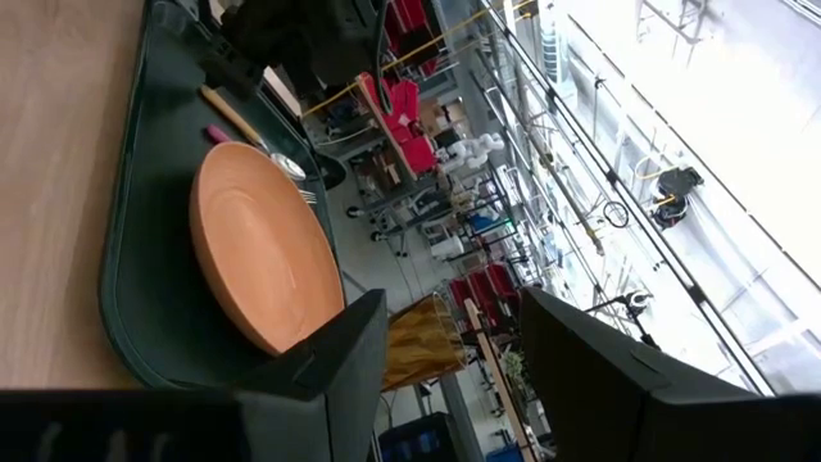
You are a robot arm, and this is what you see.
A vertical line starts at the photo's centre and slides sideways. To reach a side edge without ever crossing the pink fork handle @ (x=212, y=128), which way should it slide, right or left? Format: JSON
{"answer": "right"}
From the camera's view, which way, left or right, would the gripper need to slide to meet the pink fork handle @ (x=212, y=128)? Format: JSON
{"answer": "left"}
